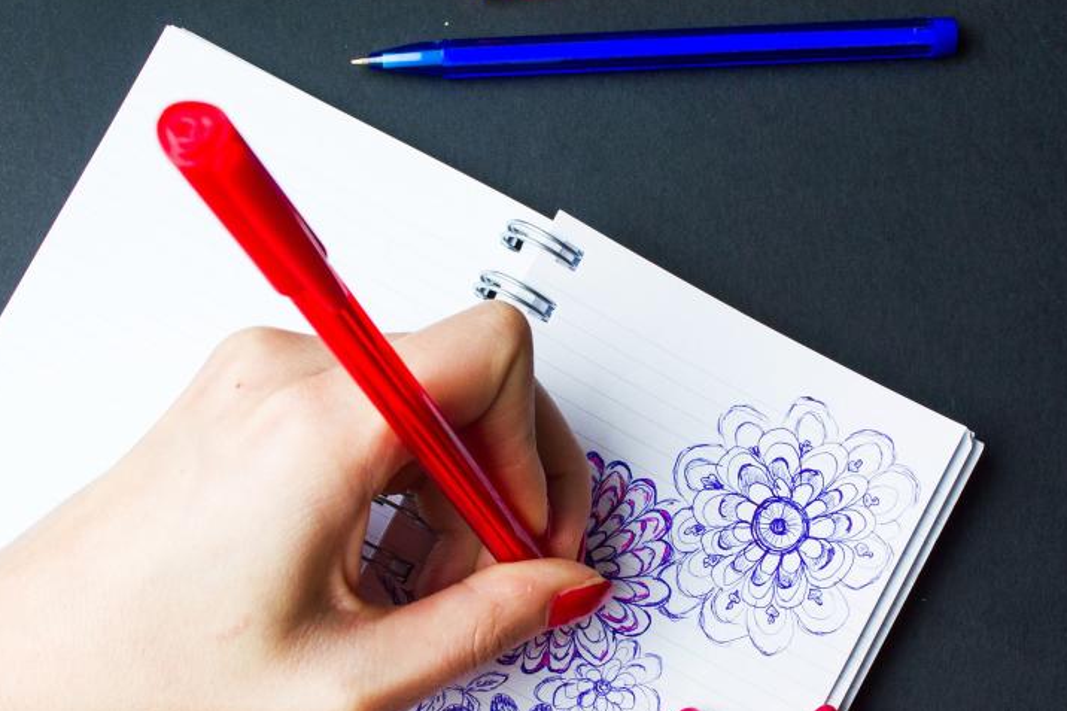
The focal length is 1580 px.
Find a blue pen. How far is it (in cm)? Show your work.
Pixel: (674, 49)
Edge pixels: (352, 61), (957, 33)
Size in pixels = sqrt((957 - 352)**2 + (61 - 33)**2) = 606 px
True size ~ 15.8 cm
Distance = focal length * true size / size in pixels = 1580 * 15.8 / 606 = 41.2 cm
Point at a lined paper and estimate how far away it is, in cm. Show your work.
Pixel: (413, 272)
Edge pixels: (36, 257), (894, 613)
Size in pixels = sqrt((894 - 36)**2 + (613 - 257)**2) = 929 px
True size ~ 24.2 cm
Distance = focal length * true size / size in pixels = 1580 * 24.2 / 929 = 41.2 cm
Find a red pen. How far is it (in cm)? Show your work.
Pixel: (334, 315)
Edge pixels: (175, 108), (526, 559)
Size in pixels = sqrt((526 - 175)**2 + (559 - 108)**2) = 571 px
True size ~ 10.0 cm
Distance = focal length * true size / size in pixels = 1580 * 10.0 / 571 = 27.7 cm
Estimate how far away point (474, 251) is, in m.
0.412
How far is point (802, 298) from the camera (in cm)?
41.8
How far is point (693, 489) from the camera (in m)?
0.410
